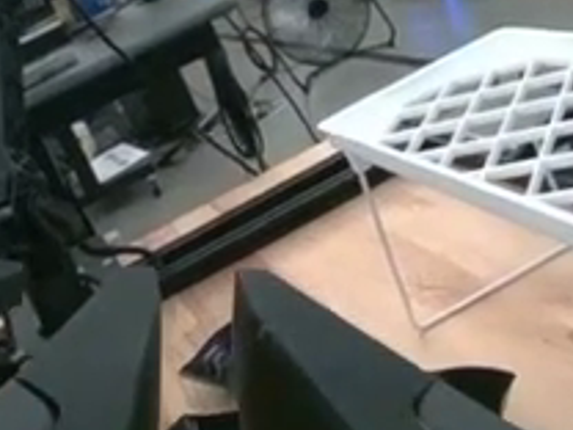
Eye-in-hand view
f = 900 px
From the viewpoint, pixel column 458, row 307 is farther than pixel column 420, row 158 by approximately 15.3cm.
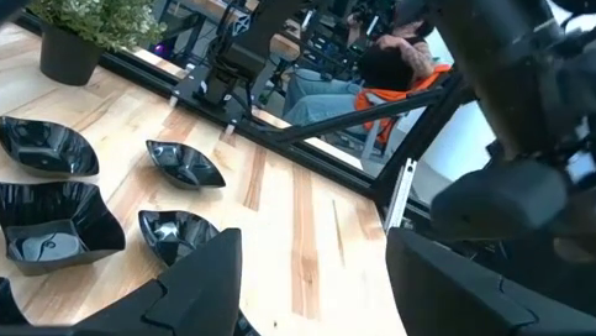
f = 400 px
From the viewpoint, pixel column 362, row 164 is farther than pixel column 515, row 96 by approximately 64.4cm.
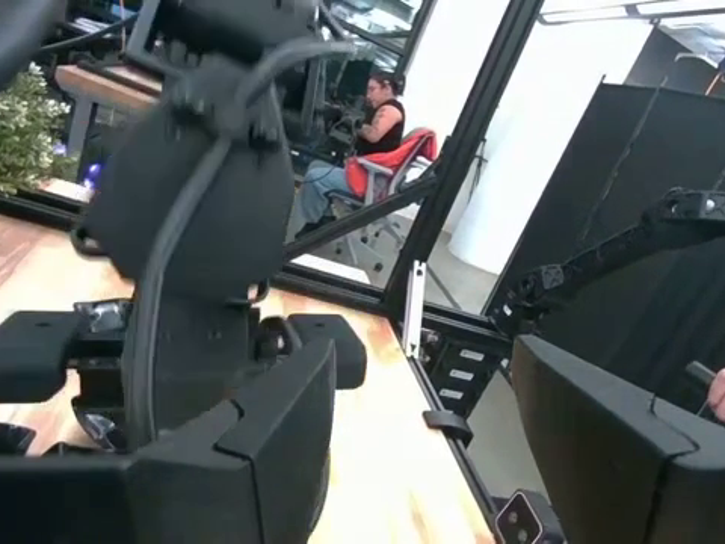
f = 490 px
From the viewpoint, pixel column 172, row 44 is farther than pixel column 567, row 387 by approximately 13.7cm.
